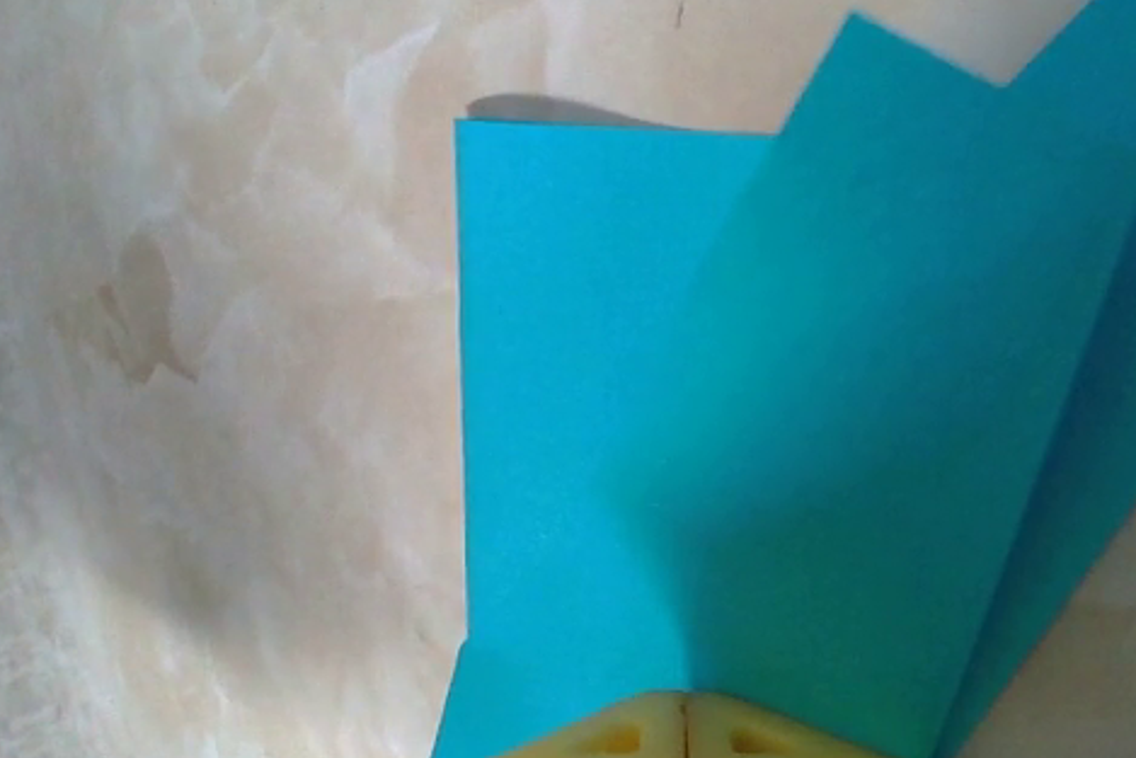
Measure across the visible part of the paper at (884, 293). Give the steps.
Actual size ≈ 5.6 cm
Edges: (875, 27), (901, 756)
Size in pixels = √((901 − 875)² + (756 − 27)²) = 729 px
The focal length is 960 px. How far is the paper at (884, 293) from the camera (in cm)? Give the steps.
Depth = focal length × actual size / size in pixels = 960 × 5.6 / 729 = 7.4 cm
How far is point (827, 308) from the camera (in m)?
0.07
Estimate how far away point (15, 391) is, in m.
0.25
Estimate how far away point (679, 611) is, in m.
0.09
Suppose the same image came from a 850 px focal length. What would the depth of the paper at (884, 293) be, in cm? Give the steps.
Depth = focal length × actual size / size in pixels = 850 × 5.6 / 729 = 6.5 cm
